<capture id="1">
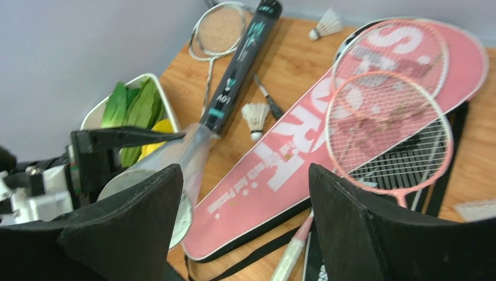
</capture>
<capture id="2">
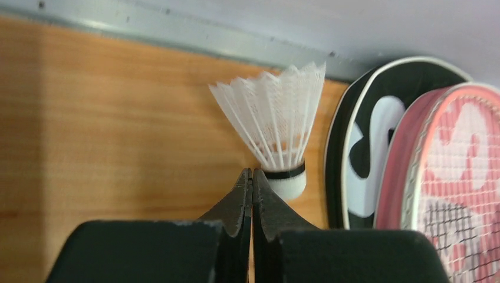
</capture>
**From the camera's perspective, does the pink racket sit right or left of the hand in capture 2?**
Right.

